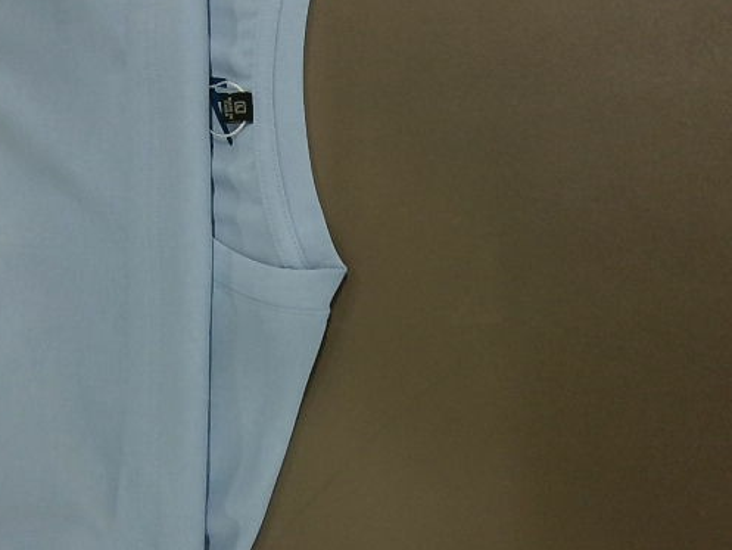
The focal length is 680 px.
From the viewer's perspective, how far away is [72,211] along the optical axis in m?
0.32

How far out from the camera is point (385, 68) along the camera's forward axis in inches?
11.24

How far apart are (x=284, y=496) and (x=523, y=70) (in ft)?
0.64

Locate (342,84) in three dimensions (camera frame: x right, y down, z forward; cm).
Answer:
(-1.0, -8.1, 29.0)

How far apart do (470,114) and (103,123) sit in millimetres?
173

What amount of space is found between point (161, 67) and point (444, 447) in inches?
8.25

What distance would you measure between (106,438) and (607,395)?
20.7cm

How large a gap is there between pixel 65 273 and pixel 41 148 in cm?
6.6

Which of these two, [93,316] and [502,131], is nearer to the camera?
[502,131]

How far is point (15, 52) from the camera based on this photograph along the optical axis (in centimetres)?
33.8

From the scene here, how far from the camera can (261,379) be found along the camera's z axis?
11.04 inches

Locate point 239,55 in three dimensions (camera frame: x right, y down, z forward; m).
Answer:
(-0.057, -0.099, 0.304)

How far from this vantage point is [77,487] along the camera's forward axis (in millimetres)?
296

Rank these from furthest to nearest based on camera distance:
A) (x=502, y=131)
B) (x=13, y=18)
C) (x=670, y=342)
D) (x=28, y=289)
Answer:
(x=13, y=18), (x=28, y=289), (x=502, y=131), (x=670, y=342)

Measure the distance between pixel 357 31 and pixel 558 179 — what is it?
0.11 m

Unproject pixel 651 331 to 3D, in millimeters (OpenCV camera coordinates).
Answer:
(101, 20, 246)

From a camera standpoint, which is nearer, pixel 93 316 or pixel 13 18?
pixel 93 316

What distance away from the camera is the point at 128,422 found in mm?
293

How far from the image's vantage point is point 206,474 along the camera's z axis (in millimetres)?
280

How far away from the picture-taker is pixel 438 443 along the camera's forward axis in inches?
10.22

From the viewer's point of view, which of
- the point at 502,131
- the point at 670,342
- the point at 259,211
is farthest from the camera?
the point at 259,211

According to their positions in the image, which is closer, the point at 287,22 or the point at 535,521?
the point at 535,521

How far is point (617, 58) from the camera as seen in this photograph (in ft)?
0.86
